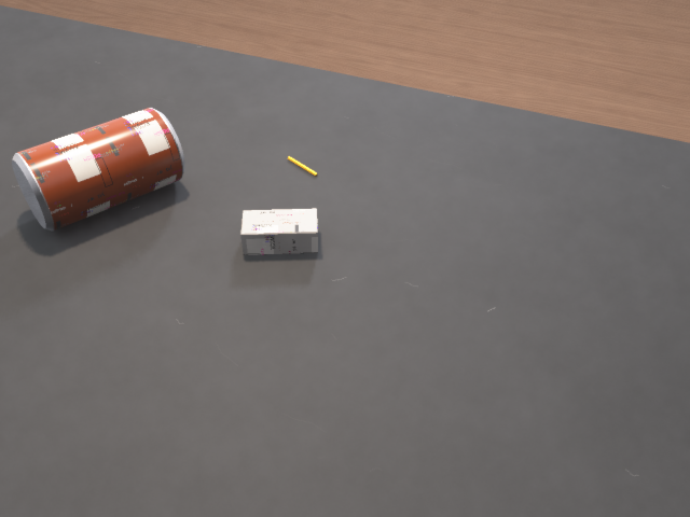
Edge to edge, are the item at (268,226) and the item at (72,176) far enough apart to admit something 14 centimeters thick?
no
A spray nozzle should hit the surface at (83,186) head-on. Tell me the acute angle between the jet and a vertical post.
72°
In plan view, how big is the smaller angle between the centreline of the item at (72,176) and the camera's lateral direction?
39°
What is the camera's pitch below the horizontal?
42°
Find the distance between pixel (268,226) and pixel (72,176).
16 centimeters
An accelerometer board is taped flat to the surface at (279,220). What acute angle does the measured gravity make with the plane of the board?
90°
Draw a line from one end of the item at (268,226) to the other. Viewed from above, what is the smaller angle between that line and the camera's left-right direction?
3°
